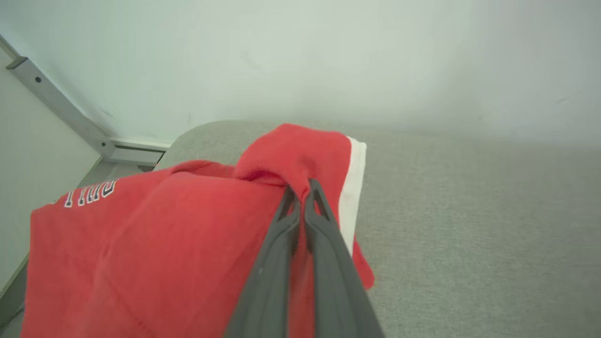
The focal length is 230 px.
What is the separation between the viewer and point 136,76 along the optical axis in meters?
0.49

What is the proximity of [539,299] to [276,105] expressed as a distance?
468mm

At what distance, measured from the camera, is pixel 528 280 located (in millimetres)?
188

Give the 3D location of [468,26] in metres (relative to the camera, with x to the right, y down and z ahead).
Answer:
(0.241, -0.192, 0.312)

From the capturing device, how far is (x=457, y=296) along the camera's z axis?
18.5 centimetres

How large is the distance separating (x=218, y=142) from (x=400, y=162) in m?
0.24

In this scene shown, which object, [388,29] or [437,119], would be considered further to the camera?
[437,119]

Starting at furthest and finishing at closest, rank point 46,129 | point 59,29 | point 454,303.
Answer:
point 46,129
point 59,29
point 454,303

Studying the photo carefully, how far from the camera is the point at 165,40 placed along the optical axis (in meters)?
0.41

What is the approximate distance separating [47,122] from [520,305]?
85.3 centimetres

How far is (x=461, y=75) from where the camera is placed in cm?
36.9

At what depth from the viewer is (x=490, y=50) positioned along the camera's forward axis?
33.0cm

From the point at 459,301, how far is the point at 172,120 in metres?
0.66

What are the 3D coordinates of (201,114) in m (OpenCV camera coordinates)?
(-0.238, -0.114, 0.553)

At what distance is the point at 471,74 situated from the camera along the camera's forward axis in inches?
14.33

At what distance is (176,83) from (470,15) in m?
0.54

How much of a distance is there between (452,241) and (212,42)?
0.46 meters

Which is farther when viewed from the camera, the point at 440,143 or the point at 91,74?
the point at 91,74

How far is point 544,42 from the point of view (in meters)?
0.30

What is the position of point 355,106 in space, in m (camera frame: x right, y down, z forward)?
(0.113, -0.111, 0.457)

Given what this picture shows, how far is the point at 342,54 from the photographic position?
381 mm

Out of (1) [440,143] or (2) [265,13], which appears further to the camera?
(2) [265,13]

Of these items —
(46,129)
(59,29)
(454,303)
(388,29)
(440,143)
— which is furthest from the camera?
(46,129)
